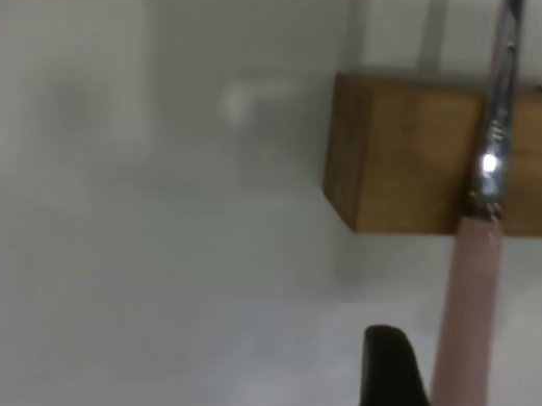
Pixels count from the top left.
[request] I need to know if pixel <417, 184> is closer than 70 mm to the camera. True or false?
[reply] False.
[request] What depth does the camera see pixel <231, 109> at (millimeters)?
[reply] 169 mm.
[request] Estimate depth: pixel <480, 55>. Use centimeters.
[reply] 18 cm.
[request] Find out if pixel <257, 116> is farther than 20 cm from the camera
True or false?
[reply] False.
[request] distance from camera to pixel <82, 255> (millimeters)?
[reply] 172 mm.
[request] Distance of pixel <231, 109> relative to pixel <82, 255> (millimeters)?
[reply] 56 mm.
